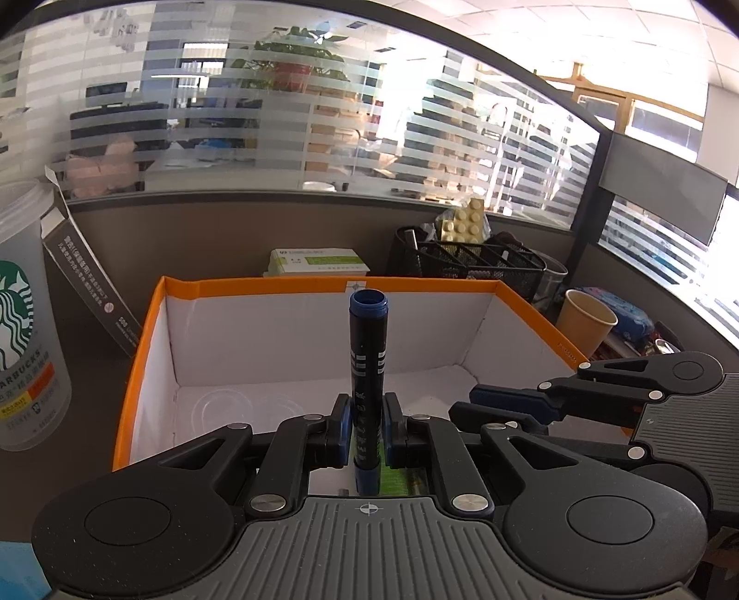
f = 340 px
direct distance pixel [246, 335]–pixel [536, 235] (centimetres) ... 47.7
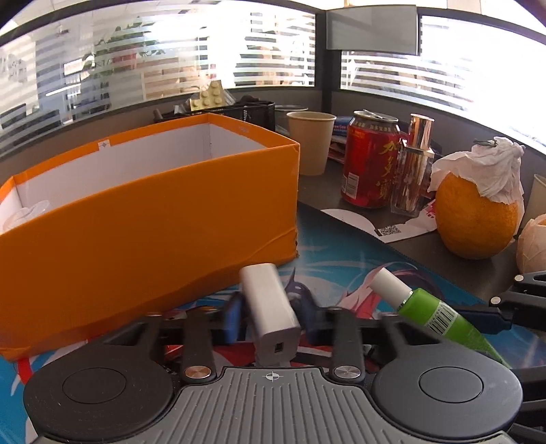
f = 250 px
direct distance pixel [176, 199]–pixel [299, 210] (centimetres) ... 18.3
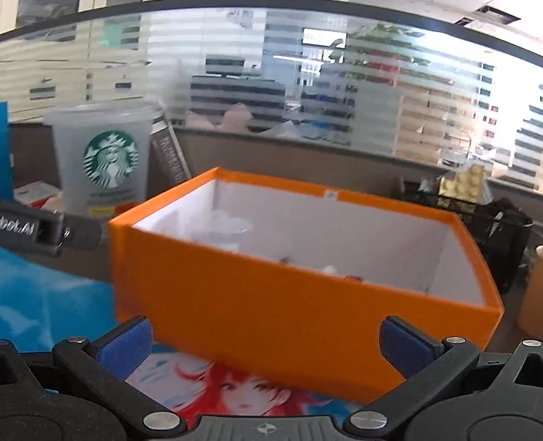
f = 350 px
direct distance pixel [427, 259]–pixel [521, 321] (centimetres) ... 15.1
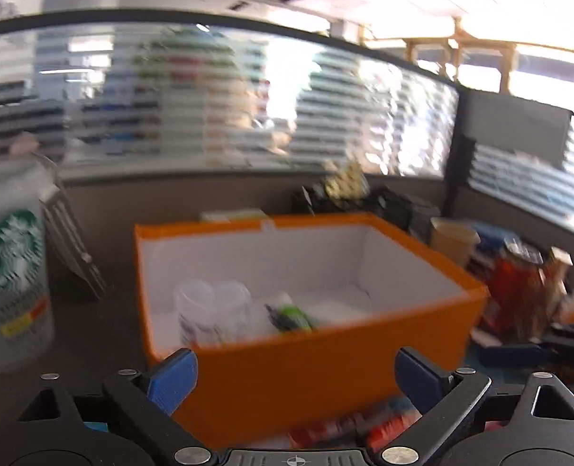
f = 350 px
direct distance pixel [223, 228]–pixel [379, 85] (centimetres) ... 39.2
